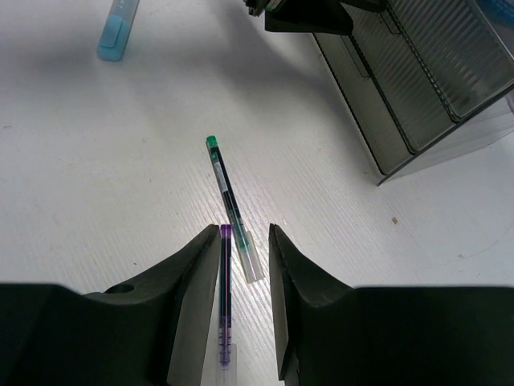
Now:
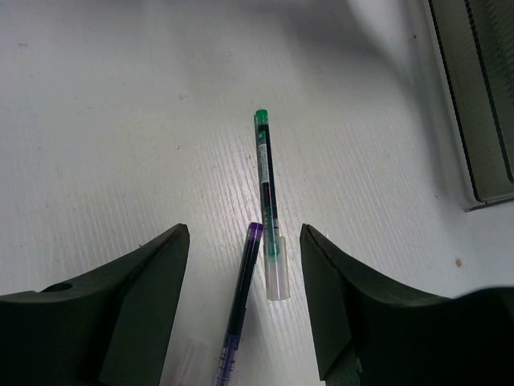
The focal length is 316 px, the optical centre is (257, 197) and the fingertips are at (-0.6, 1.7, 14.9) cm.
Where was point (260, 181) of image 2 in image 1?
[221, 191]
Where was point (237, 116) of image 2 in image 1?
[192, 145]
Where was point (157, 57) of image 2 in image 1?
[119, 113]
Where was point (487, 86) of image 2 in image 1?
[375, 80]
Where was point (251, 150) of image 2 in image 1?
[209, 169]
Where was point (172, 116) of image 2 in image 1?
[140, 156]
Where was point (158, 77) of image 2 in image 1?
[123, 129]
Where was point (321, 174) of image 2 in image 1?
[269, 176]
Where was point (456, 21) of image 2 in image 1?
[335, 47]
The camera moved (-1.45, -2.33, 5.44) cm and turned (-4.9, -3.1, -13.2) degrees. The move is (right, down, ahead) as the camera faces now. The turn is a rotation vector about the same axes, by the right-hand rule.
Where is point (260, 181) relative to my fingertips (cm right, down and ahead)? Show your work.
Match in image 1: (221, 191)
Lens distortion: small
Without the rotation = (221, 191) rotated by (4.9, 3.1, 13.2) degrees = (243, 158)
Disparity in y = 158 - 181 = -23 px
Pixels from centre = 158 - 197 = -39 px
Depth = (focal length * move down - pixels from centre * move ahead) / disparity = (316 * (-2.33) - (-39) * 5.44) / (-23) = (-736.28 - (-212.16)) / (-23) = -524.12 / (-23) = 22.8 cm
Right of the camera = (x - centre x) * depth / focal length = (260 - 257) * 22.8 / 316 = 0.2 cm
Down from the camera = (y - centre y) * depth / focal length = (181 - 197) * 22.8 / 316 = -1.2 cm
Offset = (right, down, depth) - fingertips = (0.2, -1.2, 22.8) - (-0.6, 1.7, 14.9) = (0.8, -2.9, 7.9) cm
Is that point where the fingertips would close? no
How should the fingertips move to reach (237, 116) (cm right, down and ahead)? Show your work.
Match in image 1: (192, 145)
Lens distortion: small
Without the rotation = (192, 145) rotated by (4.9, 3.1, 13.2) degrees = (225, 106)
Disparity in x = 225 - 237 = -12 px
Pixels from centre = 225 - 257 = -32 px
Depth = (focal length * move right - pixels from centre * move ahead) / disparity = (316 * (-1.45) - (-32) * 5.44) / (-12) = (-458.2 - (-174.08)) / (-12) = -284.12 / (-12) = 23.7 cm
Right of the camera = (x - centre x) * depth / focal length = (237 - 257) * 23.7 / 316 = -1.5 cm
Down from the camera = (y - centre y) * depth / focal length = (116 - 197) * 23.7 / 316 = -6.1 cm
Offset = (right, down, depth) - fingertips = (-1.5, -6.1, 23.7) - (-0.6, 1.7, 14.9) = (-0.9, -7.8, 8.8) cm
Is that point where the fingertips would close? no
